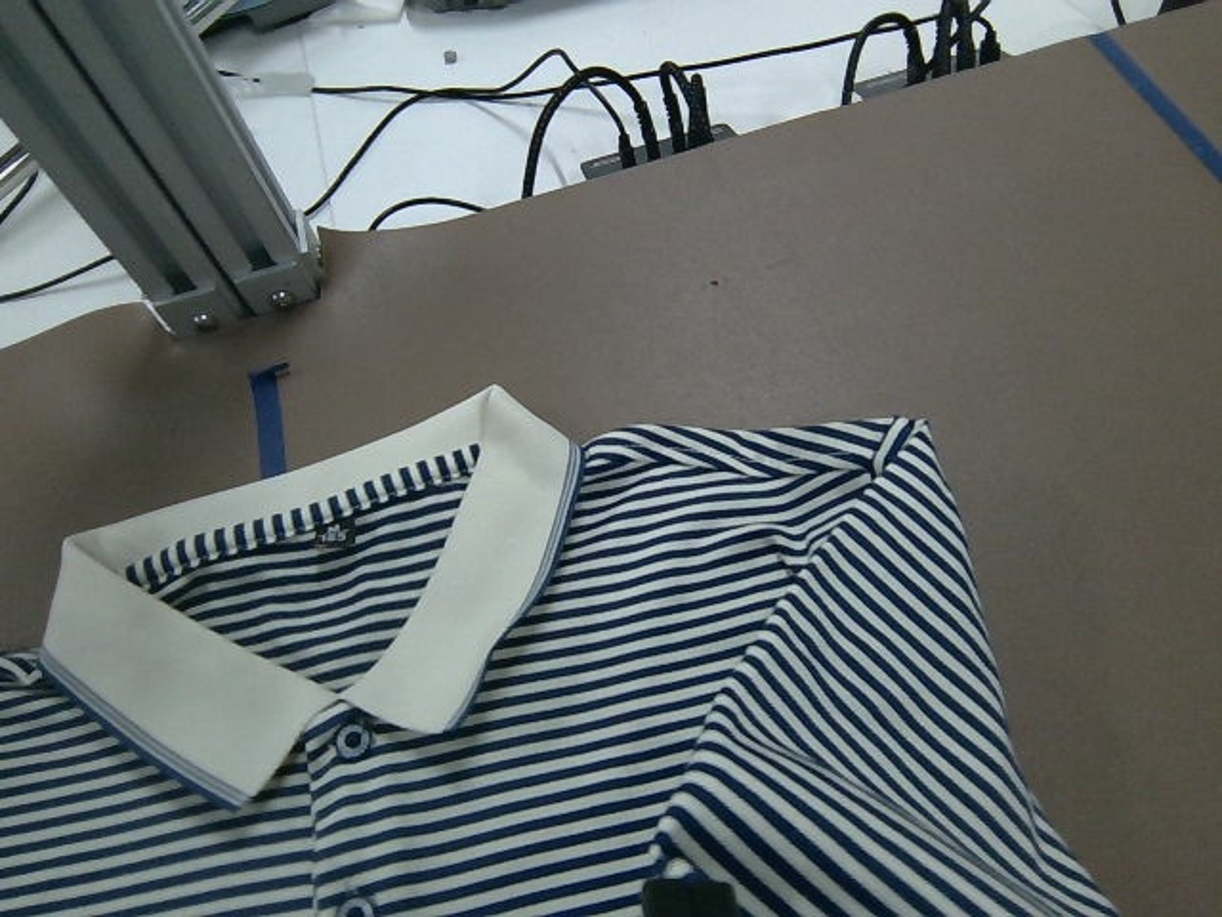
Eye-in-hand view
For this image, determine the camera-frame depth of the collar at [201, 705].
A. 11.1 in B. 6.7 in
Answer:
A
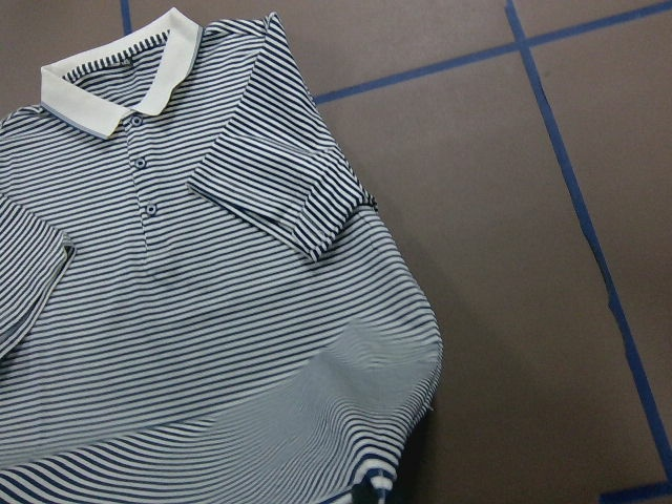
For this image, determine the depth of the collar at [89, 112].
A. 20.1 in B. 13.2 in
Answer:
A
